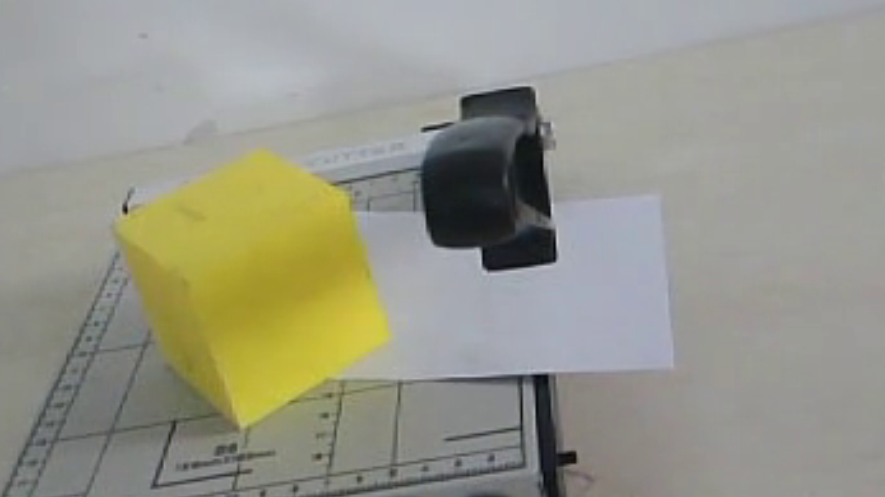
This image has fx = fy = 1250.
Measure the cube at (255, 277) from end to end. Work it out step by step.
Actual span ≈ 8.1 cm
Endpoints: (207, 177), (309, 388)
Span in the image = √((309 - 207)² + (388 - 177)²) = 234 px
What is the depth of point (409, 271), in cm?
46.9
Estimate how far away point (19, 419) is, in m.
0.516
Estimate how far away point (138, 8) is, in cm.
67.8
